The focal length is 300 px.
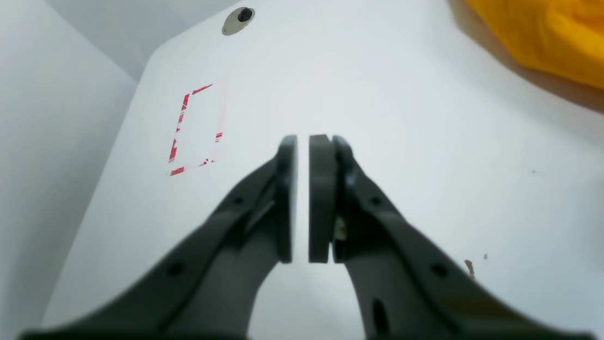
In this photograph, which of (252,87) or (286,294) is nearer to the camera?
(286,294)

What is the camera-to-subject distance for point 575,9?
0.182 m

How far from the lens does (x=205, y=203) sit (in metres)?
0.321

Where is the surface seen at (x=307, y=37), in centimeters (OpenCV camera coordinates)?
(0.8, -17.5, 39.4)

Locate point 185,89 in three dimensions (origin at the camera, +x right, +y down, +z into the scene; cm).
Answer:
(-18.6, -12.8, 48.0)

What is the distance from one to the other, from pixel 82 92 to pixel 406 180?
0.650 meters

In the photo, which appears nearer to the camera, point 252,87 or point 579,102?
point 579,102

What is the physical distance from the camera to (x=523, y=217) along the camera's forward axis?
0.588 ft

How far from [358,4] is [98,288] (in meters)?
0.460

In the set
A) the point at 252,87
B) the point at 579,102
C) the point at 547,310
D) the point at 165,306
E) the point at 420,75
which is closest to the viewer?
the point at 165,306

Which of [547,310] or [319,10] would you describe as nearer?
[547,310]

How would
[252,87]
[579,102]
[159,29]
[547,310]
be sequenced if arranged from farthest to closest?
[159,29], [252,87], [579,102], [547,310]

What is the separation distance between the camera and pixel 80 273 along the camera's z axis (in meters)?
0.367

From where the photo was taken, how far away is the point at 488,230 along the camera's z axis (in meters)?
0.185

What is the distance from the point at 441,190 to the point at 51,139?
640 millimetres

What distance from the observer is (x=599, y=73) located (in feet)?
0.587

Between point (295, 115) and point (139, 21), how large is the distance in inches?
18.52

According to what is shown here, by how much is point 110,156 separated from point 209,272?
1.648 ft

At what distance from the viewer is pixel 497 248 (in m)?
0.178

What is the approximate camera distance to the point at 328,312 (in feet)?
0.662

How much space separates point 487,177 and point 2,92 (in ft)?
2.259

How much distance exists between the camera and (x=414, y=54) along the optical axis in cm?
28.9

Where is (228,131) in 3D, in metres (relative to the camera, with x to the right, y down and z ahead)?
(-0.091, -0.048, 0.370)
